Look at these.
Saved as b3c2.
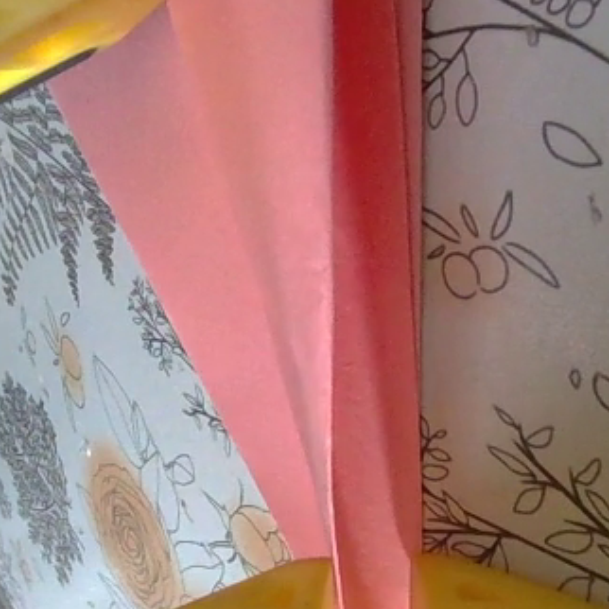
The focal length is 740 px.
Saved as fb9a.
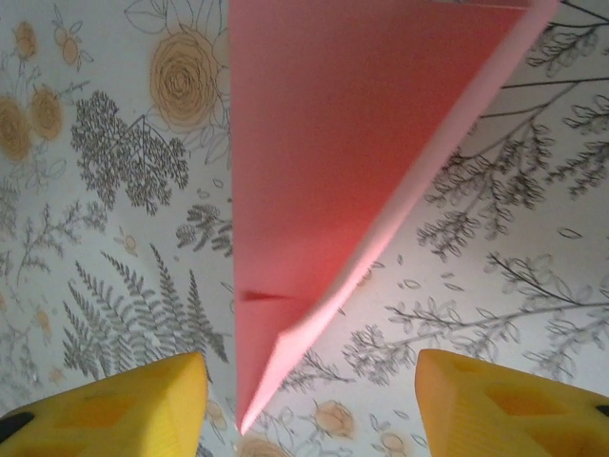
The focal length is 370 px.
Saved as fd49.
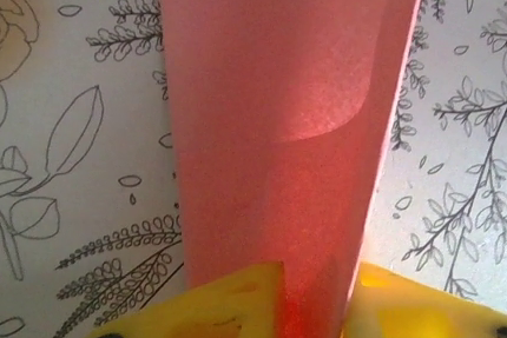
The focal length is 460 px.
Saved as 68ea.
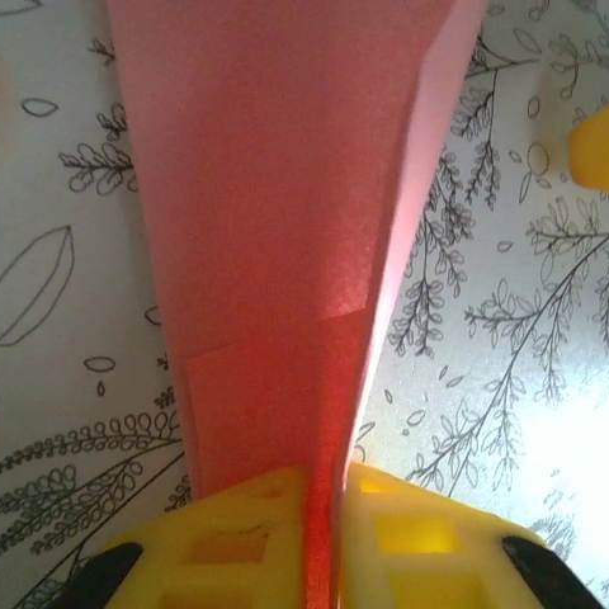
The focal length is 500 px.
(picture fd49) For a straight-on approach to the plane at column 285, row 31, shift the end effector 0.2 inches left and 1.6 inches up.
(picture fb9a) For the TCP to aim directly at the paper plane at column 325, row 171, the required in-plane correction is 0.2 inches right and 1.3 inches up.
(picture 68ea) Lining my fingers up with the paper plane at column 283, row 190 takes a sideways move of 0.3 inches left.
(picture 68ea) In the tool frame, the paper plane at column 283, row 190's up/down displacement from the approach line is 2.0 inches up.
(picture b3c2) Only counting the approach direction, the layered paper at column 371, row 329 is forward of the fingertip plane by 0.3 inches.
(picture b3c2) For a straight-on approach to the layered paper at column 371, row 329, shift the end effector 0.0 inches left and 1.3 inches up.
